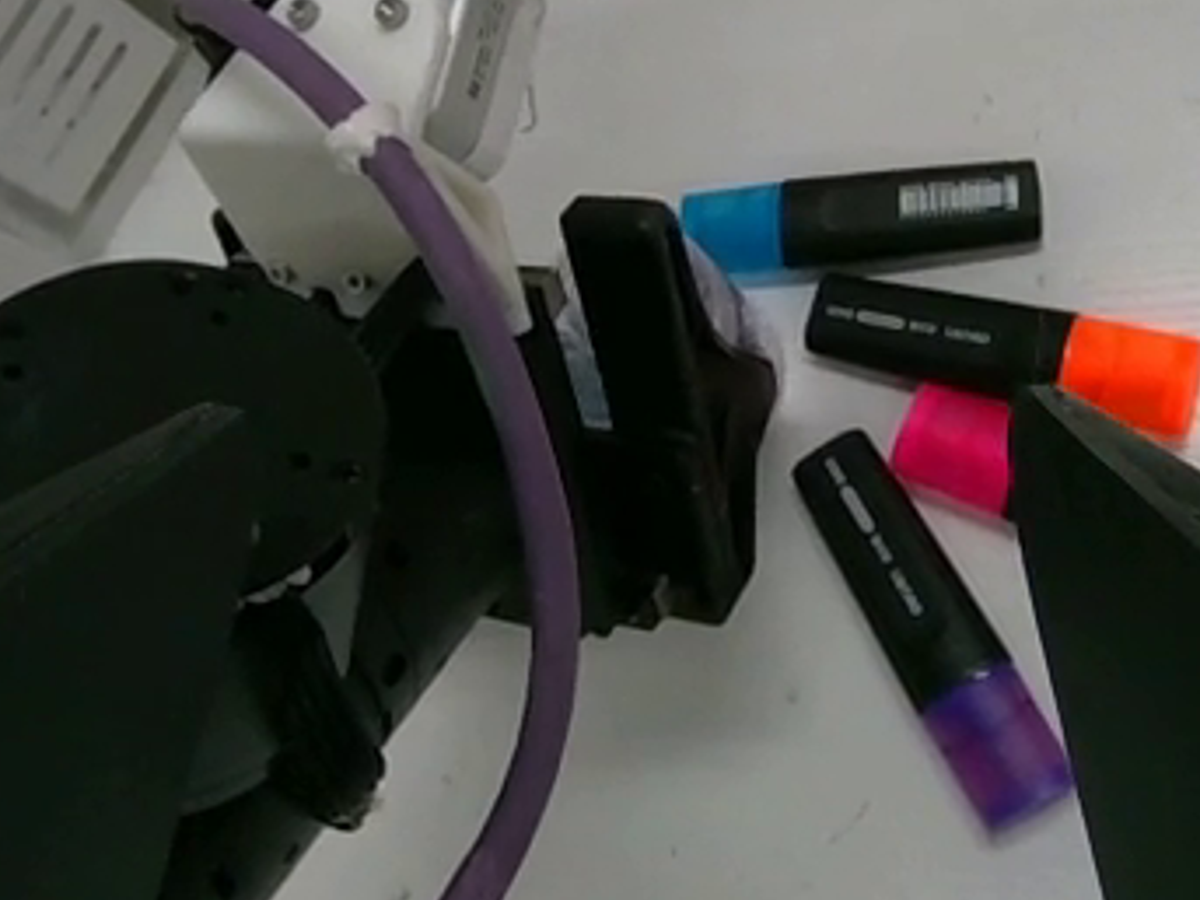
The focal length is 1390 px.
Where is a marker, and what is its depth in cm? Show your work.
Location: (946, 656)
Opposite edges: (828, 447), (1036, 812)
Apparent size = sqrt((1036 - 828)^2 + (812 - 447)^2) = 420 px
Actual size: about 10.3 cm
Depth = focal length * actual size / apparent size = 1390 * 10.3 / 420 = 34.1 cm
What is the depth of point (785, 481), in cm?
39.0
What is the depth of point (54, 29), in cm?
46.7
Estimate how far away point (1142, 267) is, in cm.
37.4
